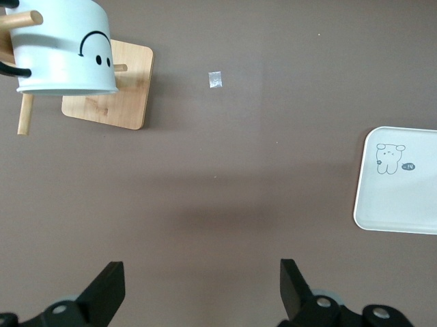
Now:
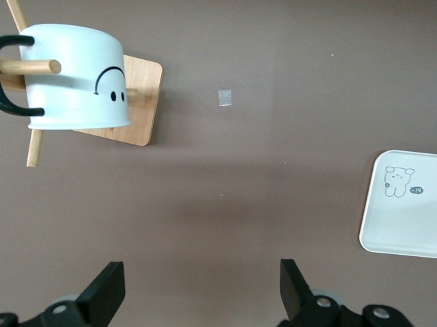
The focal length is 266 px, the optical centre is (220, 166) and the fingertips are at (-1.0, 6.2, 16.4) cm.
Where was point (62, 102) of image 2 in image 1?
[48, 62]
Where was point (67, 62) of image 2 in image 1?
[51, 23]
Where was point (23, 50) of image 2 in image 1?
[8, 11]
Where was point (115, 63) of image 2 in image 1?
[99, 28]
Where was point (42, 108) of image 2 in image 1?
[29, 69]
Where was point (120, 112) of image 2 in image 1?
[106, 77]
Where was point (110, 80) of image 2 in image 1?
[95, 43]
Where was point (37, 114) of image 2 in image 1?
[24, 74]
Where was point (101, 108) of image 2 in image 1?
[86, 70]
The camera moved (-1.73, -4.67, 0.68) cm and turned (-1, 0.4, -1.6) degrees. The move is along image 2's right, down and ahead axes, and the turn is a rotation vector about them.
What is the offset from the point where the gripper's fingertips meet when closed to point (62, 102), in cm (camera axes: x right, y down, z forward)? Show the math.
In image 1: (48, 62)
Lens distortion: small
With the camera's turn undone = (48, 62) rotated by (1, -0.4, 1.6) degrees = (47, 51)
Shift in y = 51 - 102 = -51 px
Pixels from centre = 51 - 166 = -115 px
Depth = (focal length * move down - pixels from centre * move ahead) / shift = (266 * (-4.67) - (-115) * 0.68) / (-51) = (-1242.22 - (-78.2)) / (-51) = -1164.02 / (-51) = 22.8 cm
Right of the camera: about -13.8 cm
Down from the camera: about -5.5 cm
Offset = (right, down, depth) - fingertips = (-13.8, -5.5, 22.8) - (-1.0, 6.2, 16.4) = (-12.8, -11.7, 6.4) cm
Is that point where the fingertips would close? no
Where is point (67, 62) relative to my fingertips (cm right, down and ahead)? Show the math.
In image 1: (51, 23)
Lens distortion: small
With the camera's turn undone = (51, 23) rotated by (1, -0.4, 1.6) degrees = (51, 12)
Shift in y = 12 - 62 = -50 px
Pixels from centre = 12 - 166 = -154 px
Depth = (focal length * move down - pixels from centre * move ahead) / shift = (266 * (-4.67) - (-154) * 0.68) / (-50) = (-1242.22 - (-104.72)) / (-50) = -1137.5 / (-50) = 22.8 cm
Right of the camera: about -13.3 cm
Down from the camera: about -9.1 cm
Offset = (right, down, depth) - fingertips = (-13.3, -9.1, 22.8) - (-1.0, 6.2, 16.4) = (-12.3, -15.3, 6.4) cm
Is that point where the fingertips would close? no
